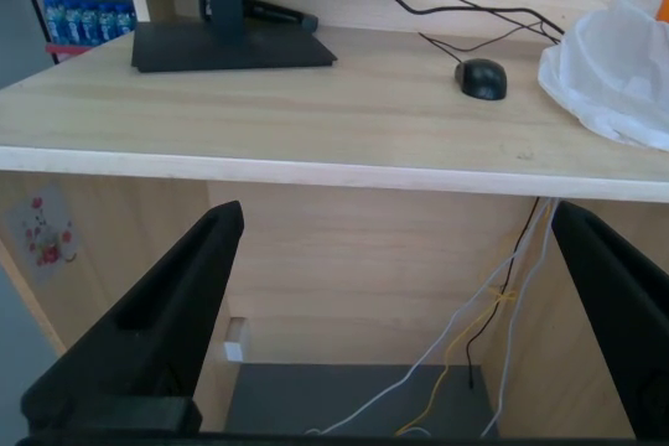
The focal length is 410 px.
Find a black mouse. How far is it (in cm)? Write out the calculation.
Location: (480, 74)
Edge pixels: (456, 79), (506, 79)
Apparent size = 506 − 456 = 50 px
Real size ≈ 5.5 cm
Distance = focal length × real size ÷ apparent size = 410 × 5.5 ÷ 50 = 45.1 cm
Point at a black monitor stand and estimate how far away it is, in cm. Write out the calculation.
Location: (252, 35)
Edge pixels: (134, 38), (313, 31)
Apparent size = √((313 − 134)² + (38 − 31)²) = 179 px
Real size ≈ 22.3 cm
Distance = focal length × real size ÷ apparent size = 410 × 22.3 ÷ 179 = 51.1 cm
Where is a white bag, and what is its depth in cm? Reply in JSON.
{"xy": [659, 88], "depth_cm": 34.2}
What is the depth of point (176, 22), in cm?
54.4
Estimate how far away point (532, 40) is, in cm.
68.7
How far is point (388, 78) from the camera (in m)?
0.476
